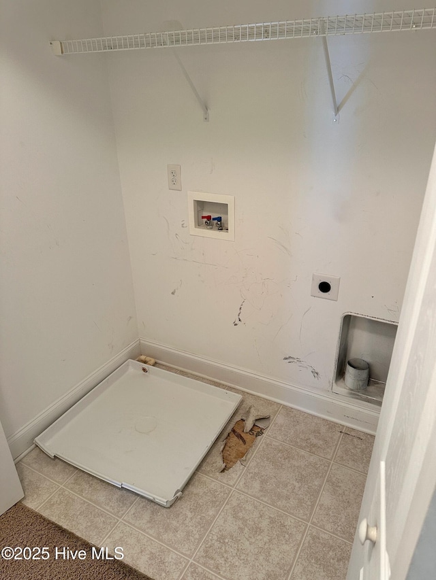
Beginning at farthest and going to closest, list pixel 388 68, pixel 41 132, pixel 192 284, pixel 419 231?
1. pixel 192 284
2. pixel 41 132
3. pixel 388 68
4. pixel 419 231

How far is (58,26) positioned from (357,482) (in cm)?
224

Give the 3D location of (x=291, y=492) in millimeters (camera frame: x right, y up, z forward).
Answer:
(301, -836, 1647)

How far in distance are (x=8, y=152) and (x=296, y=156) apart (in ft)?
3.68

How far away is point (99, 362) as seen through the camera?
7.23 feet

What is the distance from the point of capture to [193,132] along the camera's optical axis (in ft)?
5.85

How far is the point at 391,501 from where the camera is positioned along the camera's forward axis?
580 millimetres

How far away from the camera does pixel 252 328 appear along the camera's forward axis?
2059 millimetres

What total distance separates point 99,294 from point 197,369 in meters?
0.71

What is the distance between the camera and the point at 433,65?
1285mm

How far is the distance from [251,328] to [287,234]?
0.55 metres

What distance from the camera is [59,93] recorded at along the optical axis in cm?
168

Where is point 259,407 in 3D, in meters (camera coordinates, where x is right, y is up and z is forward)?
(0.22, -0.62, 2.10)

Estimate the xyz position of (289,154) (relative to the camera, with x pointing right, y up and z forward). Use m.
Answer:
(0.29, 0.55, 1.62)

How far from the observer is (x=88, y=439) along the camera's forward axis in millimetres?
1875

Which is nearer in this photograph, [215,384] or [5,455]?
[5,455]

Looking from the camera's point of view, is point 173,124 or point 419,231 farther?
point 173,124

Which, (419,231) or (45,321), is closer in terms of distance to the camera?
(419,231)

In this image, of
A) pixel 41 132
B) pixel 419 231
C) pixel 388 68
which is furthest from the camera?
pixel 41 132

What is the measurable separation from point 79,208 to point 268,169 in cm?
90

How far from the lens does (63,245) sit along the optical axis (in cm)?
184

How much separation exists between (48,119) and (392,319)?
165cm

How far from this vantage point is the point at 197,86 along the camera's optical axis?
5.58 feet
